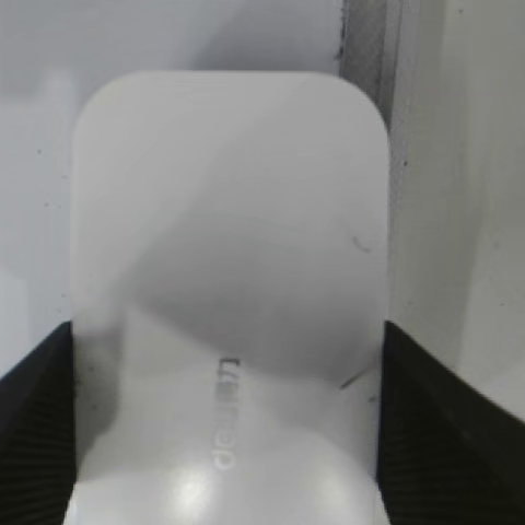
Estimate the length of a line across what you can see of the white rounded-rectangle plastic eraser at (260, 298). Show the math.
Real span ≈ 6.0 cm
Opposite edges: (73, 298), (387, 298)
Span in the image = 387 − 73 = 314 px
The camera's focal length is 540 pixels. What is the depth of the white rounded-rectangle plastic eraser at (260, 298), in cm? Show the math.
Distance from the camera = focal length × real span ÷ span in the image = 540 × 6.0 ÷ 314 = 10.3 cm
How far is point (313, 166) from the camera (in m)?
0.102
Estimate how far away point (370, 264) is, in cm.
10.3
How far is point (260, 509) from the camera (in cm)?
10.5
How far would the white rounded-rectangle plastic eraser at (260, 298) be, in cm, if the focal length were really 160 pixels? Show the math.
Distance from the camera = focal length × real span ÷ span in the image = 160 × 6.0 ÷ 314 = 3.1 cm
